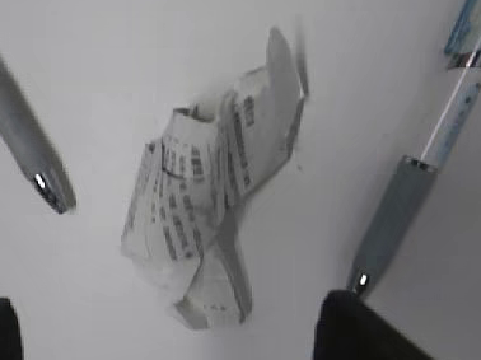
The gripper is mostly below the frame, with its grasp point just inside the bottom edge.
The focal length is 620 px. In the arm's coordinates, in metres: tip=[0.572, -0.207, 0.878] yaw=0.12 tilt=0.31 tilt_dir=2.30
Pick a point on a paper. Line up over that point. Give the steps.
Paper: at (202, 168)
Going straight down, the gripper lands at: (210, 249)
Offset right in the picture ≈ -0.001 m
Offset up in the picture ≈ 0.028 m
Picture right, in the arm's axes = (cos(yaw), sin(yaw)) = (cos(0.12), sin(0.12)) = (0.993, 0.120)
Picture up, in the arm's axes = (-sin(yaw), cos(yaw)) = (-0.120, 0.993)
Move = offset right * picture right + offset up * picture up = -0.001 * (0.993, 0.120) + 0.028 * (-0.120, 0.993) = (-0.004, 0.028) m
Goal = tip + move = (0.572, -0.207) + (-0.004, 0.028) = (0.568, -0.179) m
Length of the move = sqrt((-0.004)^2 + 0.028^2) = 0.028 m
Lined up to begin with (within 0.02 m)? 0.028 >= 0.02, so no
